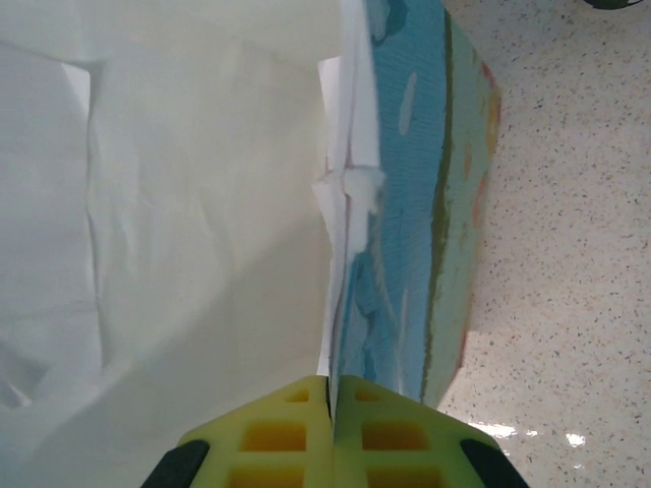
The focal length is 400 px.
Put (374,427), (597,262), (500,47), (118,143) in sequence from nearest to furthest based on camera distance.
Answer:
(374,427) → (597,262) → (500,47) → (118,143)

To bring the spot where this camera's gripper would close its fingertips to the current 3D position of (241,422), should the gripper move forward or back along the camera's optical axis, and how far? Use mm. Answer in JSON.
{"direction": "back", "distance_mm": 25}

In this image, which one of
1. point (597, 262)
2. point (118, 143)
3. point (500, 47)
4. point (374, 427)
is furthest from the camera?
point (118, 143)

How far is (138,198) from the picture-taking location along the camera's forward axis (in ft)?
1.22

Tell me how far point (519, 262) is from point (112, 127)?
1.261 ft

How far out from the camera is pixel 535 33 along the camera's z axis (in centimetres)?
33.0

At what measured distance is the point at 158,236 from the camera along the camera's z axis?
376 mm

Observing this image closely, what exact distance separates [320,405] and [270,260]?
0.32m

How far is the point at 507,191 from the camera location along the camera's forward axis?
338mm

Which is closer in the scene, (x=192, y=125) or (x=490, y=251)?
(x=490, y=251)

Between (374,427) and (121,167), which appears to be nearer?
(374,427)

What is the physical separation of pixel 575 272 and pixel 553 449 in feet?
0.49

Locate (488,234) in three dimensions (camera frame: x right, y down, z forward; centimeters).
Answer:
(14.0, -1.2, 34.4)

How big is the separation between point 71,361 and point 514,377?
1.309 ft

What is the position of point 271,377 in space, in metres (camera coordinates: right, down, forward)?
(-0.054, 0.125, 0.385)

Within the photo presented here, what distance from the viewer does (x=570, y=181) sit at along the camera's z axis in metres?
0.32

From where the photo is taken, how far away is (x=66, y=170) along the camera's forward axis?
0.36 m

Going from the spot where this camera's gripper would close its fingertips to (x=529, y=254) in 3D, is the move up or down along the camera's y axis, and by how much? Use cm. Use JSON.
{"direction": "up", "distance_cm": 2.9}

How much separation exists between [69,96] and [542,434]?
505 mm

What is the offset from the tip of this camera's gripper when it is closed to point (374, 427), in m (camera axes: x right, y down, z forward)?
(0.007, -0.003, -0.024)

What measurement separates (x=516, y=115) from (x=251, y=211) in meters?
0.25

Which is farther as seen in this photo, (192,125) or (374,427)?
(192,125)

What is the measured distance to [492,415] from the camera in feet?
1.13

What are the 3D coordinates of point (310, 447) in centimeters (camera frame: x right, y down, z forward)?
(-0.2, 3.1, 6.1)

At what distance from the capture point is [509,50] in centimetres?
33.7

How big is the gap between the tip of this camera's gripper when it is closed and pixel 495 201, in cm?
29.7

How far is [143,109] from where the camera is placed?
0.37 m
